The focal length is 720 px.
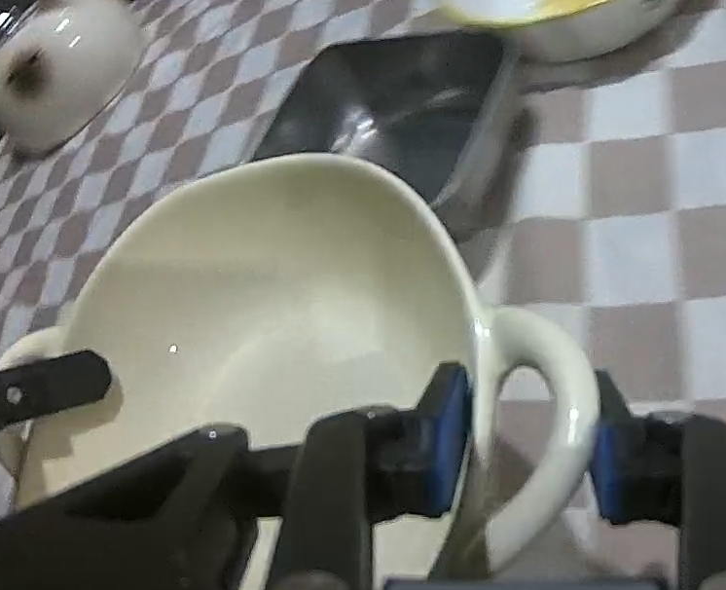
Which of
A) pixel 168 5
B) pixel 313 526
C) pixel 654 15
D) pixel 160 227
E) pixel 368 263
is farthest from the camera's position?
pixel 168 5

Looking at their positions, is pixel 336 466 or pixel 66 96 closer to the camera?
pixel 336 466

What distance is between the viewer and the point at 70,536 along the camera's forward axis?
68 millimetres

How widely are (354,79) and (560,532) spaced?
25.9 centimetres

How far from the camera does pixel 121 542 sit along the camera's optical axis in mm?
68

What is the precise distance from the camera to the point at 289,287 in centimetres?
22.5

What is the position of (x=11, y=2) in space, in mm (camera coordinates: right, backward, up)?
(-694, -1177, 514)

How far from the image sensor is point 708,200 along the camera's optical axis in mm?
260

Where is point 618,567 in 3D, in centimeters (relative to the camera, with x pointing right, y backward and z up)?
(8.1, -21.9, -9.3)

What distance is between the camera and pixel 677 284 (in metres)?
0.25

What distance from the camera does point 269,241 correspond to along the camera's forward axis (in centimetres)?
22.4

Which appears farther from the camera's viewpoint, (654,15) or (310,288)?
(654,15)

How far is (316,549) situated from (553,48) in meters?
0.30

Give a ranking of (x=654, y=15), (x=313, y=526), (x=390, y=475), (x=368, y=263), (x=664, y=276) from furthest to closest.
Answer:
1. (x=654, y=15)
2. (x=664, y=276)
3. (x=368, y=263)
4. (x=390, y=475)
5. (x=313, y=526)

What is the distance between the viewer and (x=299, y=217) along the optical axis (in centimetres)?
21.6

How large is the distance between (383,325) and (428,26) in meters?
0.26

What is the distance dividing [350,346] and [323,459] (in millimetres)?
122

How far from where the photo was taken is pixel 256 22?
540 millimetres

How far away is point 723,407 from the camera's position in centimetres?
22.2

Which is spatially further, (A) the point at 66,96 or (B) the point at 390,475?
(A) the point at 66,96

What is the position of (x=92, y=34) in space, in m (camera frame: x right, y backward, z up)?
(-0.252, -0.591, 0.221)

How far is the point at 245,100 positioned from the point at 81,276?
0.564ft

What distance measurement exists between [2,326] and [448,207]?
0.42 m
